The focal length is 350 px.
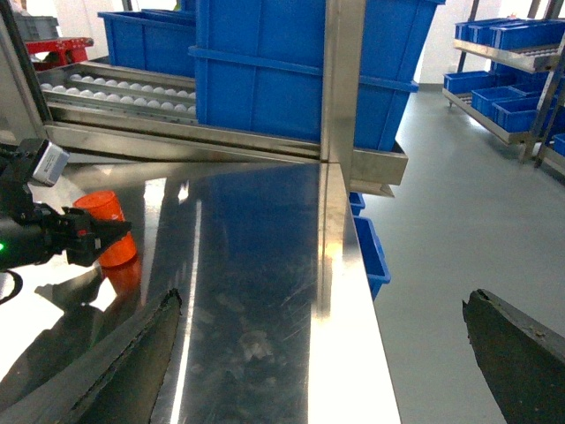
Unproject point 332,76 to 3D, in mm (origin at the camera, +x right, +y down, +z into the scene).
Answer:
(79, -260, 640)

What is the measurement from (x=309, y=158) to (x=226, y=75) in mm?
247

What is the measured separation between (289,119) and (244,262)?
435 mm

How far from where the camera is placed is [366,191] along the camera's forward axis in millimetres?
827

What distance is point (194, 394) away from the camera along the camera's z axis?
0.292m

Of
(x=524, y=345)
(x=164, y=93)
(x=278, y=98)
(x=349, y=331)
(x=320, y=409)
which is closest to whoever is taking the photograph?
(x=524, y=345)

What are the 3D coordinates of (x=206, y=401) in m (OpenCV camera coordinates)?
(-0.067, 0.149, 0.287)

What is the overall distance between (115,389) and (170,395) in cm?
25.1

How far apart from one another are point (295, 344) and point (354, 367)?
59mm

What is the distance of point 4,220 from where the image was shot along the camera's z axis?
31.8 centimetres

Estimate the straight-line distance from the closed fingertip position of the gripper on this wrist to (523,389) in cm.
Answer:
5.1

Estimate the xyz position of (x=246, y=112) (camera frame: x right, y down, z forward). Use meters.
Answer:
(-0.093, -0.236, 0.782)

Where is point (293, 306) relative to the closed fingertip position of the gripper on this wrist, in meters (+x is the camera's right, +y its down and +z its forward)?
(-0.004, 0.071, 0.279)

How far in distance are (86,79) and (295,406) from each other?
1147 mm

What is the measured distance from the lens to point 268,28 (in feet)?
2.270

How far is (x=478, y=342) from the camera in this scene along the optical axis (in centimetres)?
9.3

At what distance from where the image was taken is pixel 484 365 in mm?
91

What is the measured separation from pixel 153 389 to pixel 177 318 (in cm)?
2.0

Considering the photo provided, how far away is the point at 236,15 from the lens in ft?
2.247

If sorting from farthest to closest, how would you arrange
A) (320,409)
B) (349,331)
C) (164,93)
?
1. (164,93)
2. (349,331)
3. (320,409)

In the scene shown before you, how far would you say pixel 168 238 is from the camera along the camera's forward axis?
49.7 cm

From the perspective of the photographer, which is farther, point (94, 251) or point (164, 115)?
point (164, 115)

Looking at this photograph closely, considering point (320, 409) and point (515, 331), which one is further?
point (320, 409)

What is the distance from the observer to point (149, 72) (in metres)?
1.150

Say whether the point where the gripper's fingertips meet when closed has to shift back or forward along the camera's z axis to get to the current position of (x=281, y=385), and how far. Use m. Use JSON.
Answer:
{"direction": "forward", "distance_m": 0.197}

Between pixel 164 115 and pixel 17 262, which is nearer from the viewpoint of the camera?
pixel 17 262

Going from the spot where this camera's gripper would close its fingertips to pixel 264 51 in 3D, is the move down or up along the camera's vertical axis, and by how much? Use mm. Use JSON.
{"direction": "up", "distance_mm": 364}
